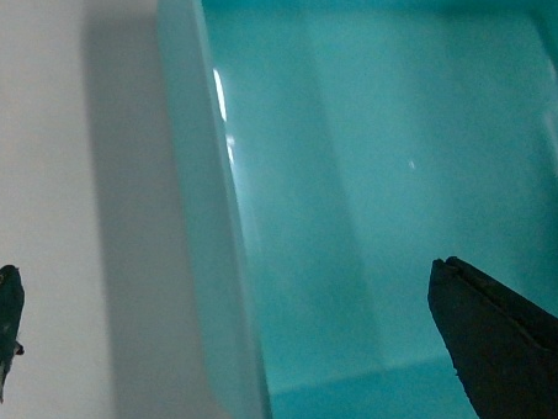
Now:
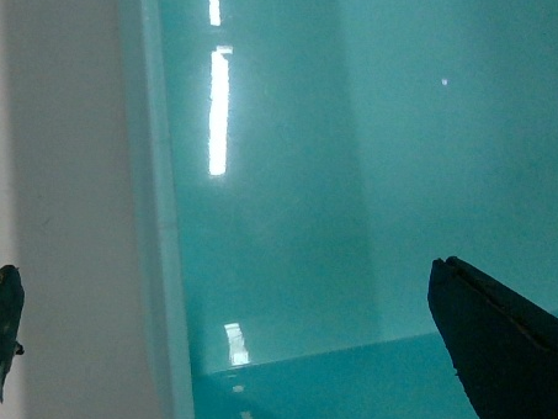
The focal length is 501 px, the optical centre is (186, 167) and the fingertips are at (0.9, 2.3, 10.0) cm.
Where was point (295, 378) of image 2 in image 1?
[318, 400]
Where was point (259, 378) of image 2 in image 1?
[288, 401]
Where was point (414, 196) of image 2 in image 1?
[397, 250]
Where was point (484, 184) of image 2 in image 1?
[450, 239]
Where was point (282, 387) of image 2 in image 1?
[307, 407]
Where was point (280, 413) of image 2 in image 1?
out of view
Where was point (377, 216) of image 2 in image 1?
[371, 266]
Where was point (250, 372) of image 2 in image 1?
[285, 396]
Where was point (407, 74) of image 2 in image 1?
[381, 159]
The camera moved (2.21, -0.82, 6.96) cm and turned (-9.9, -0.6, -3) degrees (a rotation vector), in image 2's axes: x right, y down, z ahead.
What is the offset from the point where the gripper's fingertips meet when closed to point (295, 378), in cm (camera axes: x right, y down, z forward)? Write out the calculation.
Same point in image 1: (318, 400)
Lens distortion: small
Without the rotation = (318, 400) rotated by (9.9, 0.6, 3) degrees = (306, 308)
Shift in y = 308 - 378 = -70 px
Pixels from centre = 308 - 167 = 141 px
Depth = (focal length · move down - pixels from centre · move ahead) / shift = (501 · (-0.82) - 141 · 6.96) / (-70) = (-410.82 - 981.36) / (-70) = -1392.18 / (-70) = 19.9 cm
Right of the camera = (x - centre x) · depth / focal length = (295 - 186) · 19.9 / 501 = 4.3 cm
Down from the camera = (y - centre y) · depth / focal length = (378 - 167) · 19.9 / 501 = 8.4 cm
Offset = (right, down, depth) - fingertips = (4.3, 8.4, 19.9) - (0.9, 2.3, 10.0) = (3.4, 6.1, 9.9) cm
Between the fingers? no
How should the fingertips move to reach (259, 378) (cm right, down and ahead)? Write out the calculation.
Same point in image 1: (288, 401)
Lens distortion: small
Without the rotation = (288, 401) rotated by (9.9, 0.6, 3) degrees = (277, 308)
Shift in y = 308 - 378 = -70 px
Pixels from centre = 308 - 167 = 141 px
Depth = (focal length · move down - pixels from centre · move ahead) / shift = (501 · (-0.82) - 141 · 6.96) / (-70) = (-410.82 - 981.36) / (-70) = -1392.18 / (-70) = 19.9 cm
Right of the camera = (x - centre x) · depth / focal length = (259 - 186) · 19.9 / 501 = 2.9 cm
Down from the camera = (y - centre y) · depth / focal length = (378 - 167) · 19.9 / 501 = 8.4 cm
Offset = (right, down, depth) - fingertips = (2.9, 8.4, 19.9) - (0.9, 2.3, 10.0) = (2.0, 6.1, 9.9) cm
Between the fingers? no
